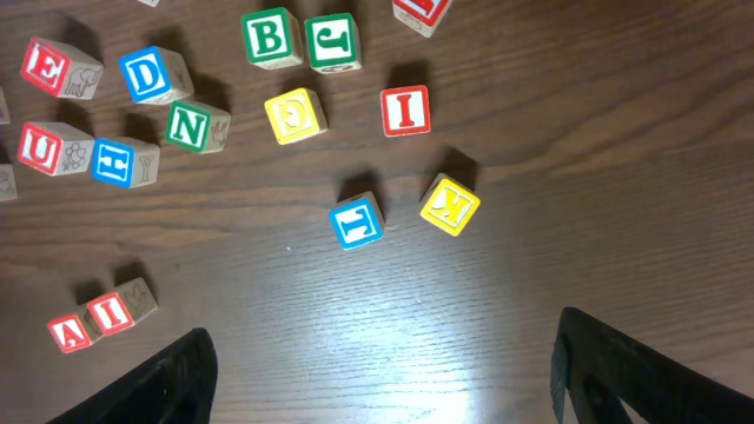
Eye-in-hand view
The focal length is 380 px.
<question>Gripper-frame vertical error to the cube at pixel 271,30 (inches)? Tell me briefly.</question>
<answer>Estimate: 3.0 inches up.</answer>
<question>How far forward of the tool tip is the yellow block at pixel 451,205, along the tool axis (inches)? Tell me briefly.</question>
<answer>Roughly 6.4 inches.</answer>
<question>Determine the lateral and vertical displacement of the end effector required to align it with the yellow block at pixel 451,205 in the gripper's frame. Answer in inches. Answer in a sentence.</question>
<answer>Move 2.0 inches right and 1.3 inches down.</answer>
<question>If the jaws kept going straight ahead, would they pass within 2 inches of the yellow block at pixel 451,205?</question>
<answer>no</answer>
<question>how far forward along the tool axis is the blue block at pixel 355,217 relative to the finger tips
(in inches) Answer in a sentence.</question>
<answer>The blue block at pixel 355,217 is 6.5 inches ahead.</answer>
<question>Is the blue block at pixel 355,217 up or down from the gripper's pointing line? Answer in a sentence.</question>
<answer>Move the gripper down.</answer>
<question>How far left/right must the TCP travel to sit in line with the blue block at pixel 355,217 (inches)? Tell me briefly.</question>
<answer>Close to 0.5 inches left.</answer>
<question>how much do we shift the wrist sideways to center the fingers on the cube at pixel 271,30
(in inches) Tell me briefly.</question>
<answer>2.6 inches left, roughly.</answer>
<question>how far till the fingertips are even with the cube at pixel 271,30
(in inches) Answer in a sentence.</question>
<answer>It's 7.7 inches.</answer>
